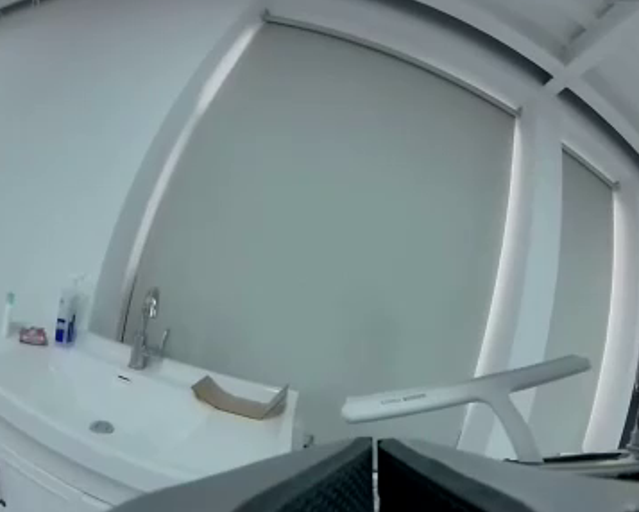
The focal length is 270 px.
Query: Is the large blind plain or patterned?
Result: The large blind is plain, with no visible pattern.
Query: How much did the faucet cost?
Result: Can't tell from the photo.
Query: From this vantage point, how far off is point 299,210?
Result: Approximately 116 cm.
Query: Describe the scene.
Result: A white sink with a metal faucet stands by a wall, with a few small items on its left edge and a brown, cardboard-like piece on its right. Large grey blinds cover the windows behind it. A white T-shaped tool is in front, near the dark gripper at the bottom.
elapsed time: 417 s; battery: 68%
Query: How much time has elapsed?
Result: The elapsed time is 417 s.
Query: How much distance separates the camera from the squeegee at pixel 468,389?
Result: Approximately 18 cm.
